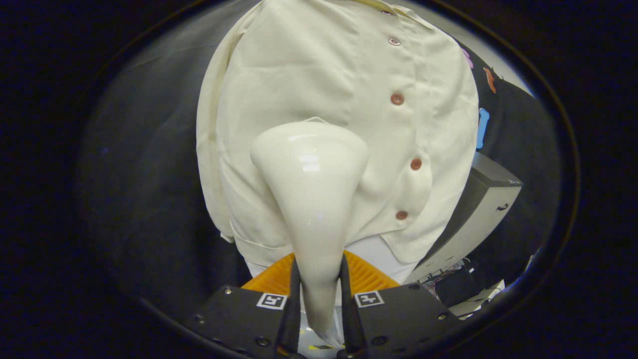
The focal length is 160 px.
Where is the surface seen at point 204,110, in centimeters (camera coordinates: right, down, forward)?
(-14.0, -10.3, 13.6)

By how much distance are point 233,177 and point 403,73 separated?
0.226m

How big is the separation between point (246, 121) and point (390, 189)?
0.560ft

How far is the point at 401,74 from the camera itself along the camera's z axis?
0.120m

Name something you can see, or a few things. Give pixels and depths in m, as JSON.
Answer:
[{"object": "cream button-up shirt", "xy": [319, 75], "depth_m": 0.116}, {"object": "glossy white garment steamer", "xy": [311, 174], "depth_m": 0.115}]

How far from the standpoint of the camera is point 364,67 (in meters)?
0.117

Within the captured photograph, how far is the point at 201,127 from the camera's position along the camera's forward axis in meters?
0.144

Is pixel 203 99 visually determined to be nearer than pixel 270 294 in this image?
No

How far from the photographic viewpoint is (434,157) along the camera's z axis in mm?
163

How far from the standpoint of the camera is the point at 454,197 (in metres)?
0.185

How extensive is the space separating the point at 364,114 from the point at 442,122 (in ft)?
0.361

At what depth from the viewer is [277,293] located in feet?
0.246

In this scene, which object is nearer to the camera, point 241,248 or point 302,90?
point 302,90

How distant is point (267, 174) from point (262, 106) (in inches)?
2.95

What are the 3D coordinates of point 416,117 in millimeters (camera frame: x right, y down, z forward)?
(102, -85, 140)

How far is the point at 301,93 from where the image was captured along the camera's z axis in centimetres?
12.4

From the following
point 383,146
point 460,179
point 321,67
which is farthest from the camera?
point 460,179

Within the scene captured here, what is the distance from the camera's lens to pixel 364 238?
0.679ft
